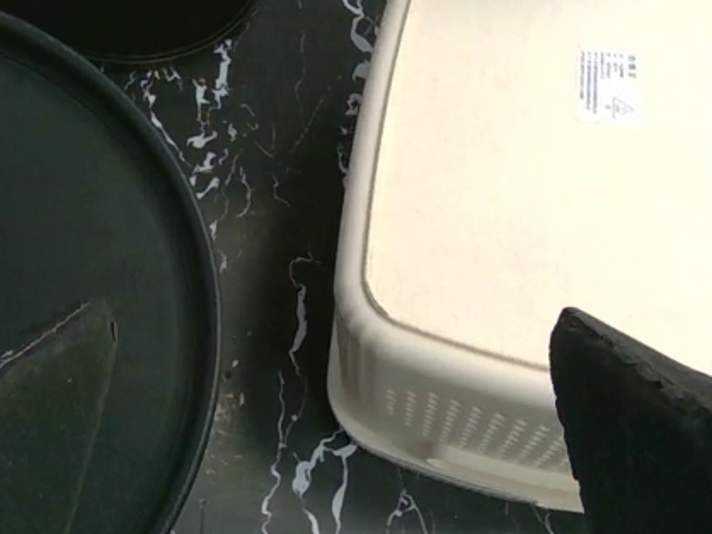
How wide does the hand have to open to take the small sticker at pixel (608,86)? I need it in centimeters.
2.9
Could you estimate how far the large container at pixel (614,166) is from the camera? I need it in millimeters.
331
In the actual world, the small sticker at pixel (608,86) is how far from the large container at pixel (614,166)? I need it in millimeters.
44
